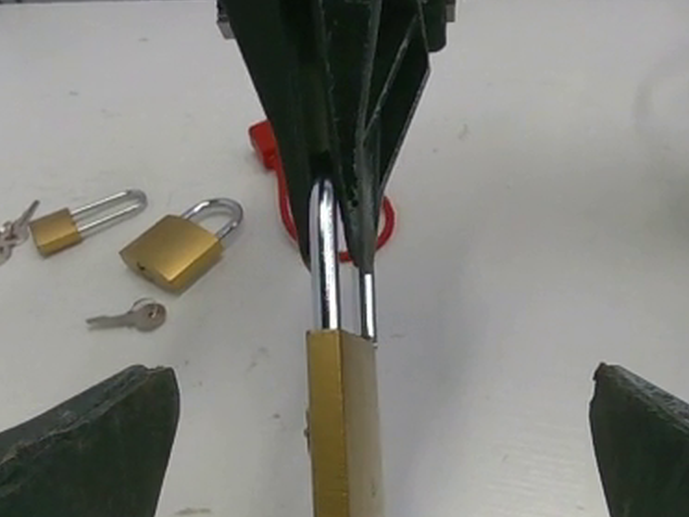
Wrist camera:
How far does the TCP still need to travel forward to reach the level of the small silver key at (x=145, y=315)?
16.3 centimeters
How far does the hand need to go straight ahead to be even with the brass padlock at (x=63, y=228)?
23.5 centimeters
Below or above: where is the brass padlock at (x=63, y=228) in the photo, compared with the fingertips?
above
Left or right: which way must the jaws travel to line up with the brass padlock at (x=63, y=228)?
left
